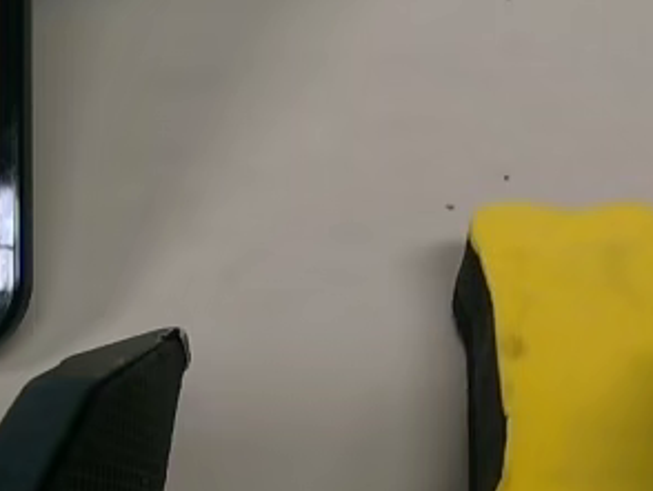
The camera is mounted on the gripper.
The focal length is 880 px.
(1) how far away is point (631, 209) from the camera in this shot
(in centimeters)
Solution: 13.6 centimeters or so.
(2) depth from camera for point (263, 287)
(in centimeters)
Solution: 15.0 centimeters from the camera.
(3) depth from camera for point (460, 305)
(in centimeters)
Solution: I'd say 14.1 centimeters.
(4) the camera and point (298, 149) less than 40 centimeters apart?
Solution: Yes.
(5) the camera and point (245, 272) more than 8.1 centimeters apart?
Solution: Yes.
